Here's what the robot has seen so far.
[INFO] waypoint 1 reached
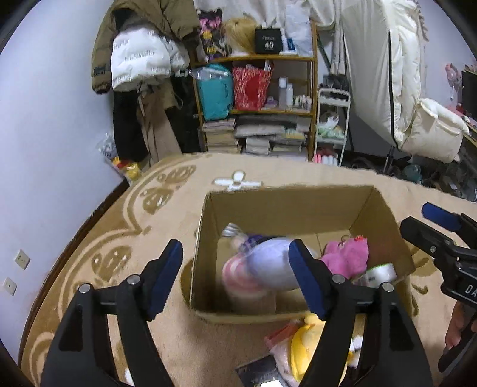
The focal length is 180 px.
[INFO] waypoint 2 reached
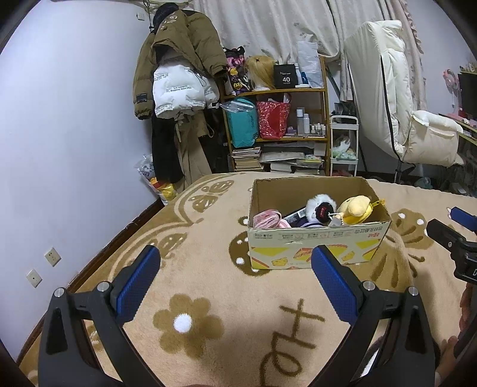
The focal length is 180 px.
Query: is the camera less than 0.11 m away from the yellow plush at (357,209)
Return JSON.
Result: {"estimate": false}
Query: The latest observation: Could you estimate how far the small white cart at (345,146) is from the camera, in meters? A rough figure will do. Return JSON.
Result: {"estimate_m": 1.03}
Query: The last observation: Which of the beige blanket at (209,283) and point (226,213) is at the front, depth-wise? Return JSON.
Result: {"estimate": "beige blanket at (209,283)"}
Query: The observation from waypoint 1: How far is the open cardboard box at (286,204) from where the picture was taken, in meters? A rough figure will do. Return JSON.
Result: {"estimate_m": 0.24}
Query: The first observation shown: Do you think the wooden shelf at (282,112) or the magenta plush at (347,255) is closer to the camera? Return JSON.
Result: {"estimate": "magenta plush"}
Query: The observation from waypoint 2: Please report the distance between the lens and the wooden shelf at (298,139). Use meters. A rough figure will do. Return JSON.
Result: {"estimate_m": 1.09}
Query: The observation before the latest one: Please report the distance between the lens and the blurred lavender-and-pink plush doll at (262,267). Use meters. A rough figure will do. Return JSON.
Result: {"estimate_m": 0.14}
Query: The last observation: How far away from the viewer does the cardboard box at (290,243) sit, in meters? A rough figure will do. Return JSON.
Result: {"estimate_m": 0.26}
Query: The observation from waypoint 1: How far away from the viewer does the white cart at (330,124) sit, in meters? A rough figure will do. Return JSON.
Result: {"estimate_m": 0.92}
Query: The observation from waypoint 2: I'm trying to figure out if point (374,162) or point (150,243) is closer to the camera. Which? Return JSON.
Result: {"estimate": "point (150,243)"}
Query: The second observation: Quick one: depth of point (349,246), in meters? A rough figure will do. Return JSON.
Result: {"estimate_m": 0.25}
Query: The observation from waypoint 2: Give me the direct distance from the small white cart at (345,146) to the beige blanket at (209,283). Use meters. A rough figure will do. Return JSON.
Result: {"estimate_m": 1.16}
